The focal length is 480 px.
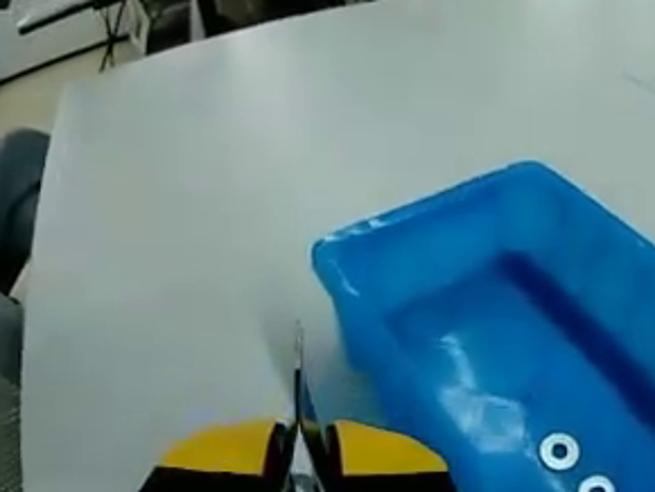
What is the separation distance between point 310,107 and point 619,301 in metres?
0.310

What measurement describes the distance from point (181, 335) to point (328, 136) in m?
0.203

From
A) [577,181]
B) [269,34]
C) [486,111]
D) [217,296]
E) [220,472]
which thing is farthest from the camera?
[269,34]

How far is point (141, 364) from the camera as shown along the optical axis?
0.692 ft

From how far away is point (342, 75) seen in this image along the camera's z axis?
0.461 meters

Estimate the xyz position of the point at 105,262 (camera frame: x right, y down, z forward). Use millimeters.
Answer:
(-136, 13, 271)

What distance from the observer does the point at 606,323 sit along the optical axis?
0.186 meters

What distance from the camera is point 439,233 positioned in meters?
0.208

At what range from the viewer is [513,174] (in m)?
0.210

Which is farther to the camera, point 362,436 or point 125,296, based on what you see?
point 125,296

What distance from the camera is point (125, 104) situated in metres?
0.475

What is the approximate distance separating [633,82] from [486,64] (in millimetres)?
163

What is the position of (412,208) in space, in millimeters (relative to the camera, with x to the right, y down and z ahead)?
(36, -15, 198)

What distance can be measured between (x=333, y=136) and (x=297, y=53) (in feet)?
0.752

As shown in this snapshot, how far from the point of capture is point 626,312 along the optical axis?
0.572ft

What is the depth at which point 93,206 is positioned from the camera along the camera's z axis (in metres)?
0.322

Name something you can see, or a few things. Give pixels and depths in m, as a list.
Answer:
- blue container (473,267): 0.229 m

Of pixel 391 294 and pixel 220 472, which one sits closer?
pixel 220 472
